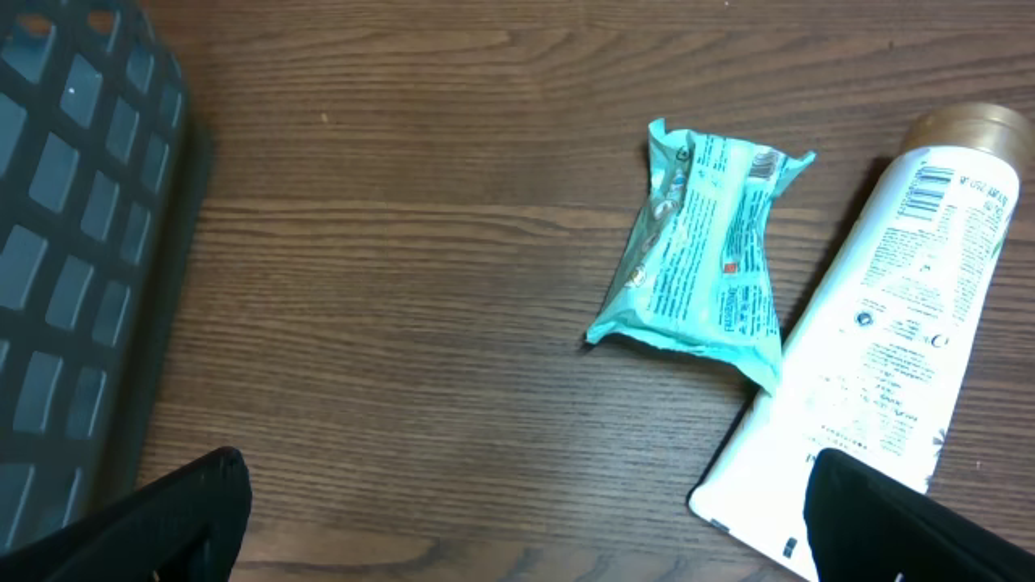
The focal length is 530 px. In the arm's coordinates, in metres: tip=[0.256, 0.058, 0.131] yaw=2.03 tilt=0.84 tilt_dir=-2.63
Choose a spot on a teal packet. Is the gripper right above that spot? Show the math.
Teal packet: at (688, 304)
Going straight down, the gripper lands at: (537, 493)
Gap right in the picture ≈ 0.064 m
Gap up in the picture ≈ 0.072 m
Picture right, in the arm's axes = (cos(yaw), sin(yaw)) = (cos(2.03), sin(2.03)) = (-0.443, 0.896)
Picture up, in the arm's axes = (-sin(yaw), cos(yaw)) = (-0.896, -0.443)
Move = gap right · picture right + gap up · picture up = 0.064 · (-0.443, 0.896) + 0.072 · (-0.896, -0.443) = (-0.093, 0.025) m
Goal = tip + move = (0.256, 0.058) + (-0.093, 0.025) = (0.163, 0.083) m
Distance to move = √((-0.093)² + 0.025²) = 0.096 m
Lined up (within 0.02 m)? 0.096 ≥ 0.02, so no
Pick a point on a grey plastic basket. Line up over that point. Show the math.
Grey plastic basket: at (105, 151)
Going straight down, the gripper lands at: (537, 493)
Gap right in the picture ≈ -0.166 m
Gap up in the picture ≈ 0.122 m
Picture right, in the arm's axes = (cos(yaw), sin(yaw)) = (cos(2.03), sin(2.03)) = (-0.443, 0.896)
Picture up, in the arm's axes = (-sin(yaw), cos(yaw)) = (-0.896, -0.443)
Move = gap right · picture right + gap up · picture up = -0.166 · (-0.443, 0.896) + 0.122 · (-0.896, -0.443) = (-0.036, -0.203) m
Goal = tip + move = (0.256, 0.058) + (-0.036, -0.203) = (0.220, -0.145) m
Distance to move = √((-0.036)² + (-0.203)²) = 0.206 m
Lined up before the move (within 0.02 m)? 0.206 ≥ 0.02, so no
